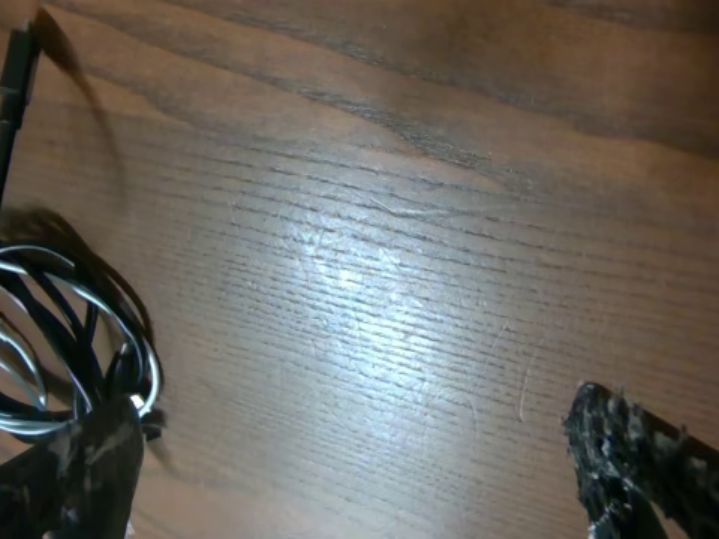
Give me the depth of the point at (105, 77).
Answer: Maybe 6.3 in.
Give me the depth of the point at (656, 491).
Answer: Maybe 2.8 in.
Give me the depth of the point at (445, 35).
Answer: Maybe 5.0 in.
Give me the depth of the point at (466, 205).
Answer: Maybe 5.8 in.
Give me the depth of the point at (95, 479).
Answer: Maybe 3.1 in.
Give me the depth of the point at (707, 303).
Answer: Maybe 5.5 in.
